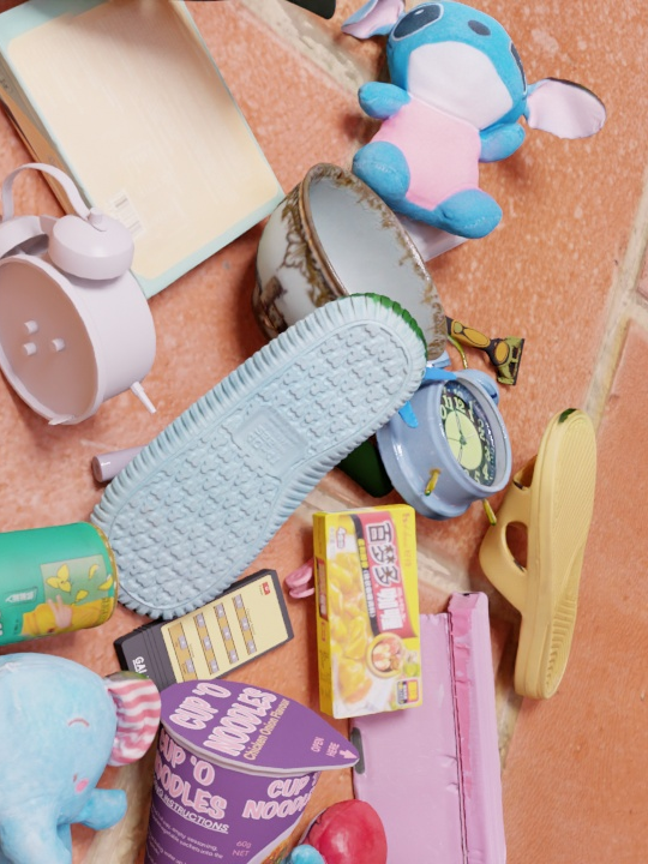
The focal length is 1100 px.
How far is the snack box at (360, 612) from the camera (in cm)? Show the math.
Edge pixels: (364, 507), (372, 714)
Actual size ≈ 15.5 cm
Apparent size = sqrt((372 - 364)^2 + (714 - 507)^2) = 207 px
Distance from the camera = focal length * actual size / apparent size = 1100 * 15.5 / 207 = 82.4 cm
